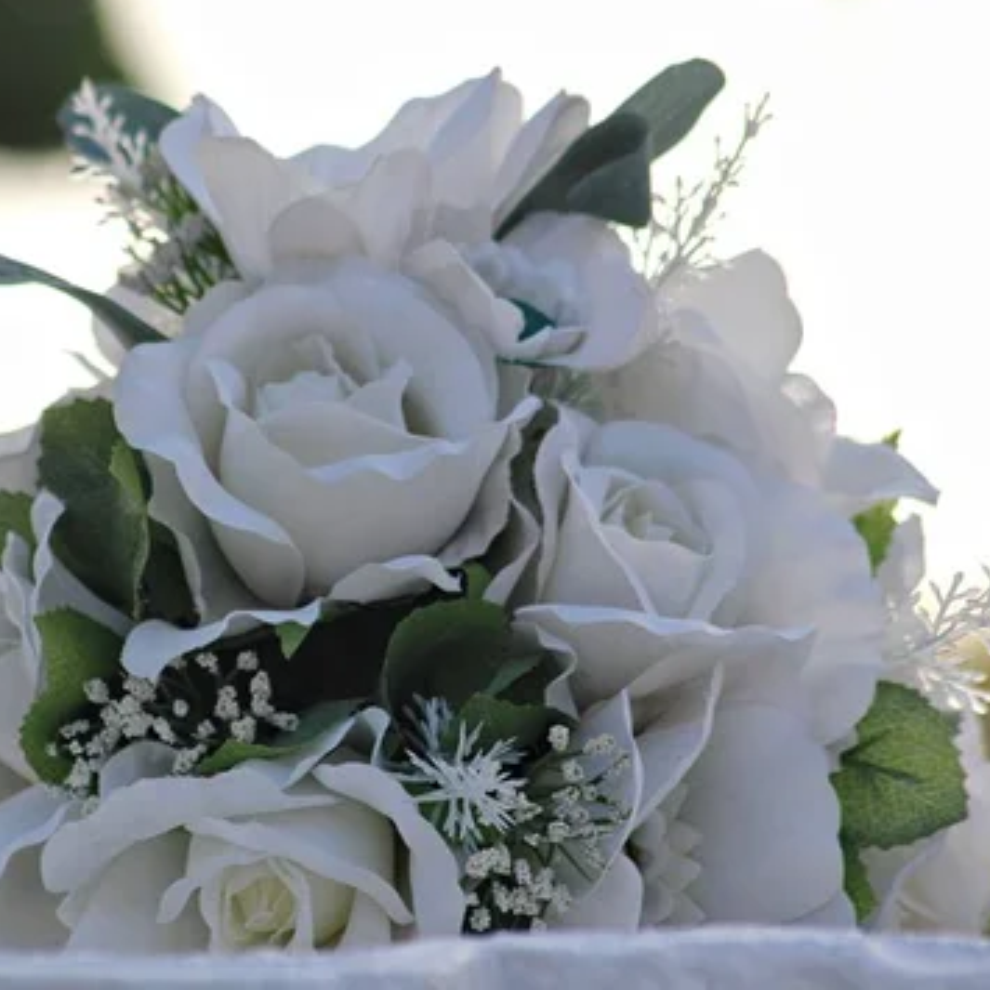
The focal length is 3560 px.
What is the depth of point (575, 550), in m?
0.66
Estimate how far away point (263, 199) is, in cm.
69.5
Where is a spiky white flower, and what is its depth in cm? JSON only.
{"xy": [983, 623], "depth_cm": 70.1}
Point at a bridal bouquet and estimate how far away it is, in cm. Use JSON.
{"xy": [414, 575], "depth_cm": 65.4}
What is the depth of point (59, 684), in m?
0.66
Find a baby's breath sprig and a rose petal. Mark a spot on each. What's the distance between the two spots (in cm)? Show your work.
Baby's breath sprig: at (174, 715), depth ≈ 66.4 cm
Rose petal: at (762, 818), depth ≈ 66.1 cm
Offset across the image ≈ 11.1 cm
Depth offset = 66.4 - 66.1 = 0.3 cm
Straight-line distance = sqrt(offset across the image^2 + depth offset^2) = sqrt(11.1^2 + 0.3^2) = 11.1 cm
